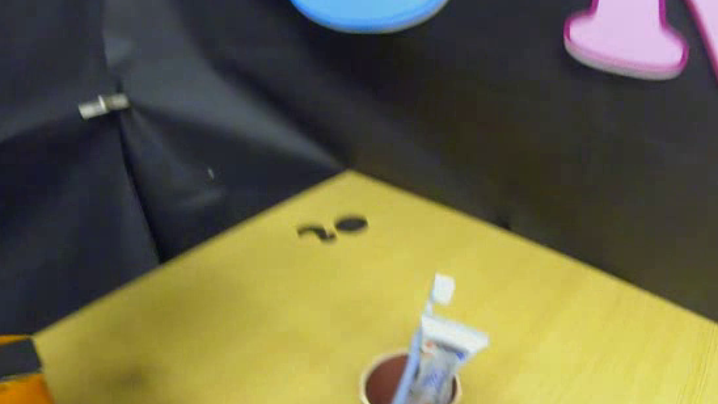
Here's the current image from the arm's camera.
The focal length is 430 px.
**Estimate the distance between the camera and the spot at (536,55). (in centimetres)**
The spot at (536,55) has a depth from the camera of 37.8 centimeters.

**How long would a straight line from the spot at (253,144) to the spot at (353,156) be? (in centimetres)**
As the crow flies, the spot at (253,144) to the spot at (353,156) is 20.6 centimeters.

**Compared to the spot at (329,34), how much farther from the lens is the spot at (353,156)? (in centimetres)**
The additional distance from the camera to the spot at (353,156), beyond the spot at (329,34), is 20.4 centimeters.

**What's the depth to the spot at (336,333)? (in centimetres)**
Seen from the camera, the spot at (336,333) lies at a depth of 46.6 centimeters.

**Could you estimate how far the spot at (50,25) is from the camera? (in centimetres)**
In this image, the depth of the spot at (50,25) is roughly 58.3 centimeters.

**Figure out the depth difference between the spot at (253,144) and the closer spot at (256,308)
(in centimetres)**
The front-to-back separation from the spot at (256,308) back to the spot at (253,144) is 28.8 centimeters.

